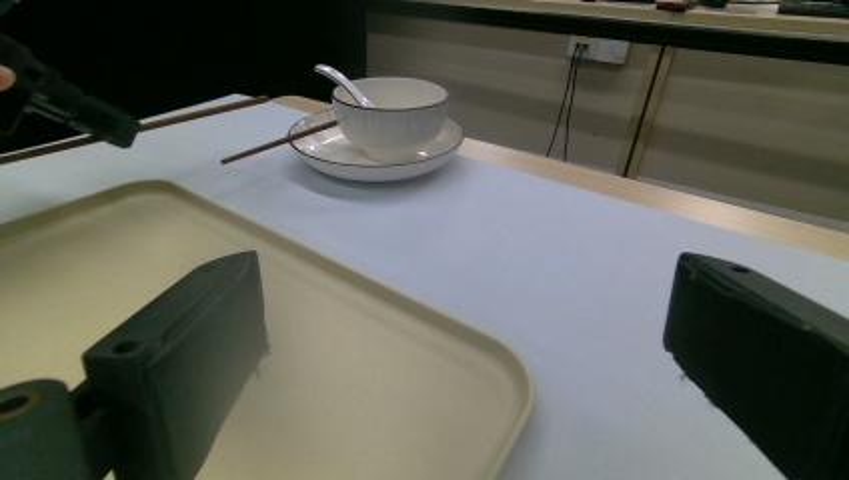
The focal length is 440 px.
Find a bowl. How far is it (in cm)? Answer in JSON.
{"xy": [393, 127], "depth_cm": 38.6}
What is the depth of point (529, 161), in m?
0.497
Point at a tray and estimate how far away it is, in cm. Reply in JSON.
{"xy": [391, 395], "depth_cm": 21.6}
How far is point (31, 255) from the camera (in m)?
0.302
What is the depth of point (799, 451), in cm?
6.6
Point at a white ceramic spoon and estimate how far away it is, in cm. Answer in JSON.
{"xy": [323, 69], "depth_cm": 44.1}
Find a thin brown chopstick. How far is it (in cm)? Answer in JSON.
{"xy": [249, 103], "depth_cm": 54.5}
